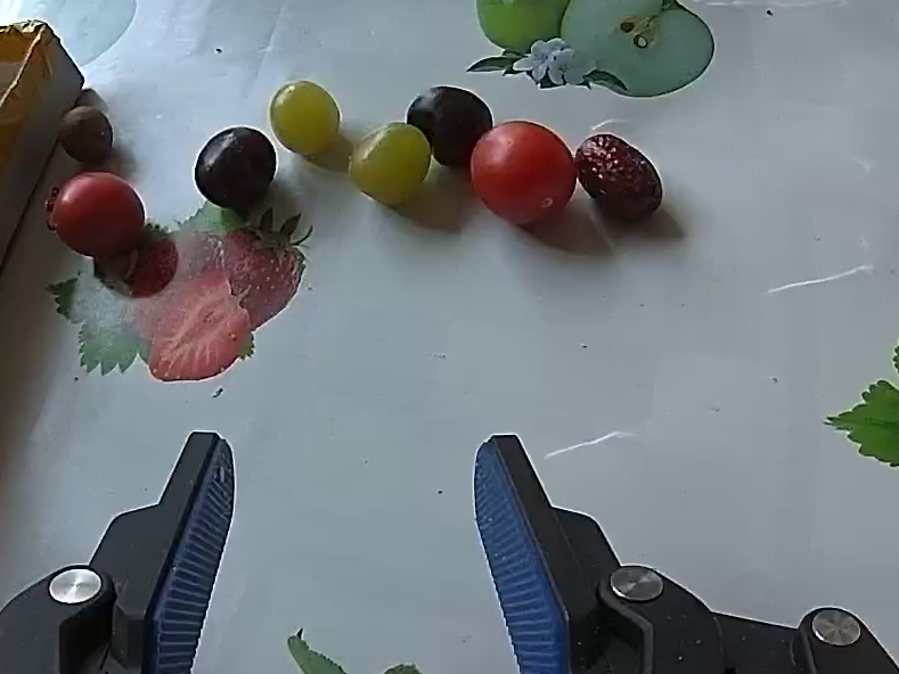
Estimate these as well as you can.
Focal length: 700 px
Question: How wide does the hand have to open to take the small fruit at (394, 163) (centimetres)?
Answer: approximately 2.6 cm

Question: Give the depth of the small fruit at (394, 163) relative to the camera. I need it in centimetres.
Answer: approximately 21.1 cm

